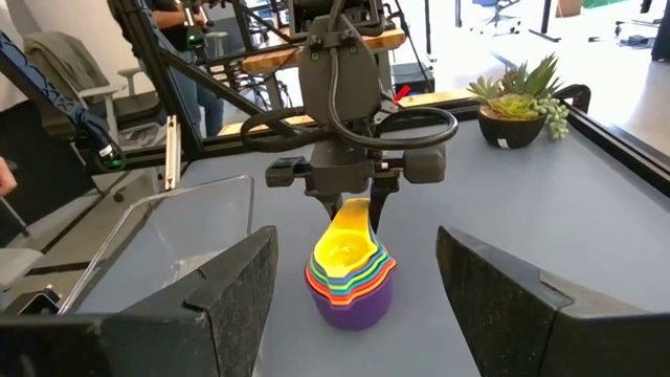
Please report the distance between the lens and the nested measuring cups at [351, 274]. I need it in inches. 11.7 inches
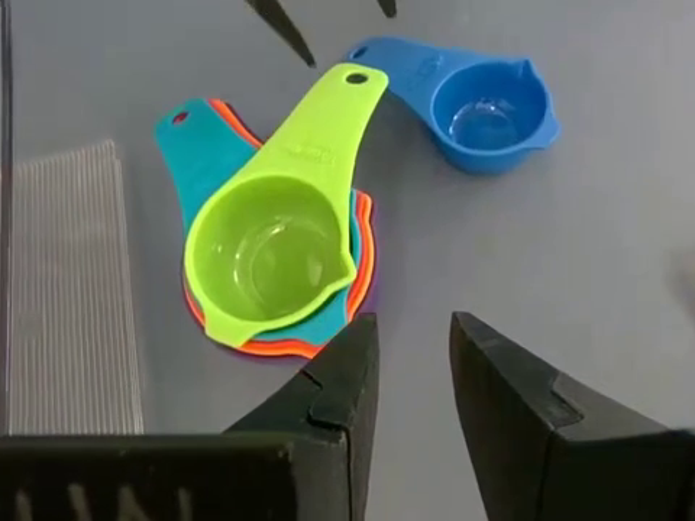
Please report the distance between the lens and the green cup at [274, 232]. I need it in inches. 8.1 inches
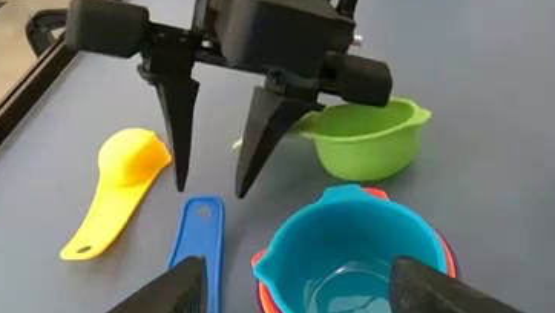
Please report the distance between the lens and the surface at [177, 235]. I need it in inches. 12.2 inches
